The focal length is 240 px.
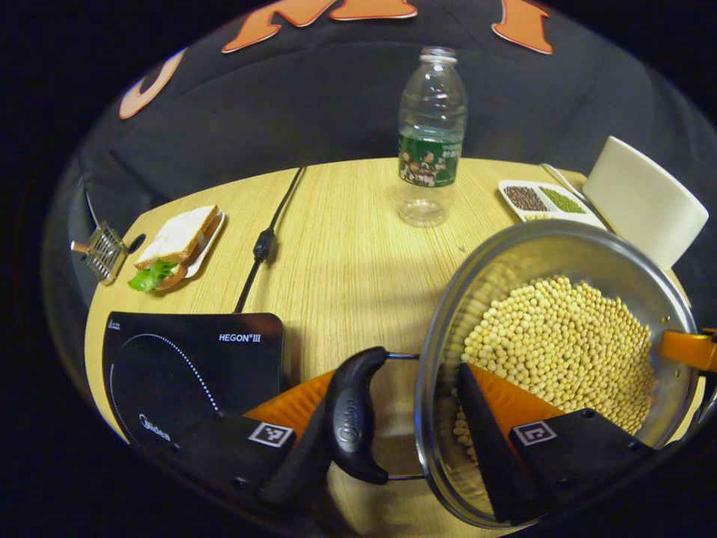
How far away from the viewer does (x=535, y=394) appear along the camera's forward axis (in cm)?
10.6

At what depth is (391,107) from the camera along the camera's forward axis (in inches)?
12.45

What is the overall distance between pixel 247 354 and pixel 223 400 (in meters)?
0.036

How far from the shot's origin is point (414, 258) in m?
0.201

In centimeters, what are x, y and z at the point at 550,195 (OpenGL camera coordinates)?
(23.9, 11.1, -21.9)

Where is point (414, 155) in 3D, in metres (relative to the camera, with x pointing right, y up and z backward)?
(0.040, 0.103, -0.167)

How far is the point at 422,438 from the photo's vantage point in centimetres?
7.4

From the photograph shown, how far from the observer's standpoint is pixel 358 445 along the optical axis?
0.074 metres

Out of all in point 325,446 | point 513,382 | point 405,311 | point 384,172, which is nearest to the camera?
point 325,446

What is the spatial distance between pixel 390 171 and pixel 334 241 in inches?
6.70

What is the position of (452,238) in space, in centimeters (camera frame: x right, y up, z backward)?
(8.8, 3.3, -20.9)

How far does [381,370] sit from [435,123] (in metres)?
0.202

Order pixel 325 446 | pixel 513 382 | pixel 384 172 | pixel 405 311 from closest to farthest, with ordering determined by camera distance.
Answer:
pixel 325 446 < pixel 513 382 < pixel 405 311 < pixel 384 172

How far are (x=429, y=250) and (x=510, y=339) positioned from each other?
4.34 inches

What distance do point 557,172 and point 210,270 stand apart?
0.538 meters

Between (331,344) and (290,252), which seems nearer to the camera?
(331,344)

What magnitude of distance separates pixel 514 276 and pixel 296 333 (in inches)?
6.68

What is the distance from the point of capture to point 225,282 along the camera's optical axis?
21.1 centimetres

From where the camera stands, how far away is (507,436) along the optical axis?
0.180 ft

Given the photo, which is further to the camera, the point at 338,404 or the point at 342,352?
the point at 342,352

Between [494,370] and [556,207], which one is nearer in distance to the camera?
[494,370]

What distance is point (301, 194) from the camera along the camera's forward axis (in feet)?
0.981

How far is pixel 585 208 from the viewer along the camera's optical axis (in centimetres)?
19.3
